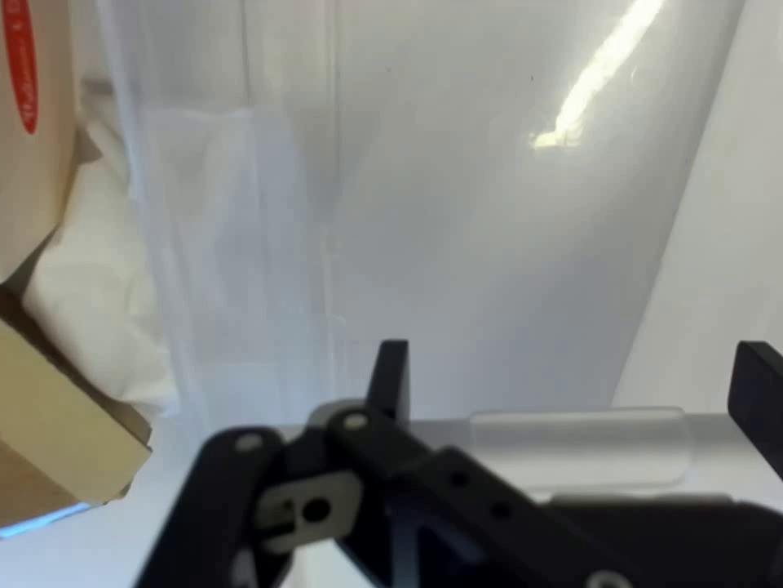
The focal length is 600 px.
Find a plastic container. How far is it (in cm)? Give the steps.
Position in the image: (412, 168)
Edge pixels: (141, 214), (674, 214)
Size in pixels = 674 - 141 = 533 px
Physical size ≈ 21.3 cm
Depth = focal length × physical size / size in pixels = 600 × 21.3 / 533 = 24.0 cm
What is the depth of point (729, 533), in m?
0.089
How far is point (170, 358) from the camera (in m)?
0.247
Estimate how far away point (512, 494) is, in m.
0.089
